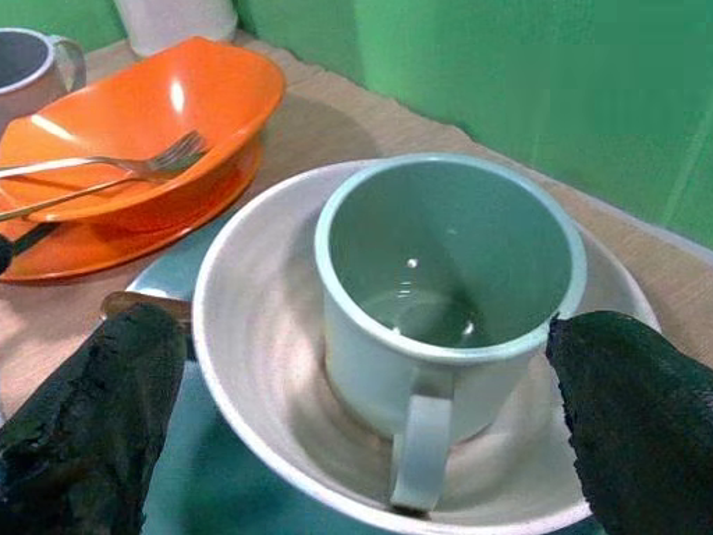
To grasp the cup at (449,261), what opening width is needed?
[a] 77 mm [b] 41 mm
[a]

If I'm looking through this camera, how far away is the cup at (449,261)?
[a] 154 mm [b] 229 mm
[b]

